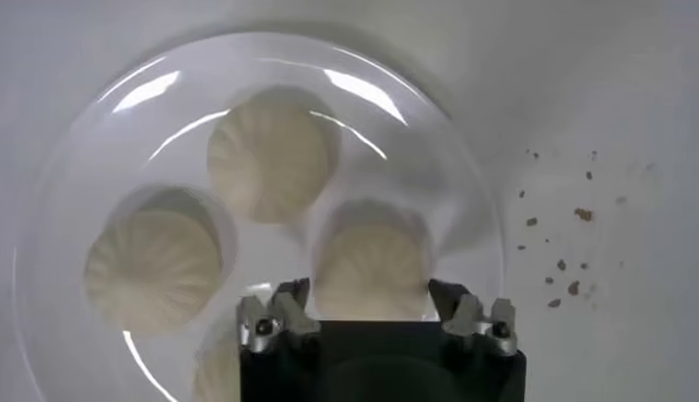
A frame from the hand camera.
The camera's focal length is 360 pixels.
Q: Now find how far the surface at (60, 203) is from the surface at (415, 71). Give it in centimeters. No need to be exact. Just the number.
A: 25
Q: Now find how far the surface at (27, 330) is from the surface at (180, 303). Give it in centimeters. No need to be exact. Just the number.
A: 12
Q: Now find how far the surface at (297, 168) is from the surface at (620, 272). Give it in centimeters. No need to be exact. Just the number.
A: 25
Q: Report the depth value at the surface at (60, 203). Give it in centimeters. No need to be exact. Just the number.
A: 23
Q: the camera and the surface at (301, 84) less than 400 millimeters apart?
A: yes
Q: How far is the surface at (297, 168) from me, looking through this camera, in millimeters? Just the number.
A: 238
